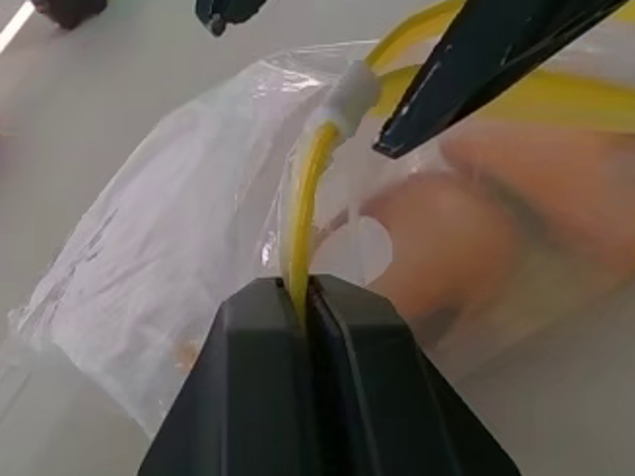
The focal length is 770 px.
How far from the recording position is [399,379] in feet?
0.24

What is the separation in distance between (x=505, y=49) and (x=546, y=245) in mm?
117

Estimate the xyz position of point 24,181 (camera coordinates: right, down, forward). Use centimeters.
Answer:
(-15.9, -3.0, 40.1)

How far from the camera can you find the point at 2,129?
1.527 feet

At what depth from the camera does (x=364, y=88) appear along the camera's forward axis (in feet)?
0.35

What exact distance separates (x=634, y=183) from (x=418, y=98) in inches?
4.83

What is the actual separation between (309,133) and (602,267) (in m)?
0.13

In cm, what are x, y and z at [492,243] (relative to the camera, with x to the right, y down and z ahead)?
(4.5, 0.2, 21.0)

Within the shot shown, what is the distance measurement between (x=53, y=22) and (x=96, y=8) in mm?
59

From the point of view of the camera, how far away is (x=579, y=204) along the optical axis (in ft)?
0.69

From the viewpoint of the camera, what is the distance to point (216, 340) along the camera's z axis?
0.256 ft

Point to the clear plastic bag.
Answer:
(162,234)

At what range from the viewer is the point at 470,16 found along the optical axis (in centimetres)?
10.2

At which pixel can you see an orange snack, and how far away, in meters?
(591, 185), 0.210 meters

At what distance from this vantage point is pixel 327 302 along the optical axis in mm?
87

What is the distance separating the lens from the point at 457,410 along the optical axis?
0.235 ft
